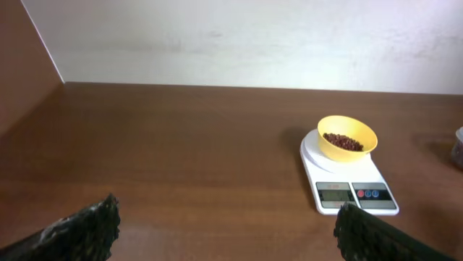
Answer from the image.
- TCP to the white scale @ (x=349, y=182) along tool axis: 30.6 cm
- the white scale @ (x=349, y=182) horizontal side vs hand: right
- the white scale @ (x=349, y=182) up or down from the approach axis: down
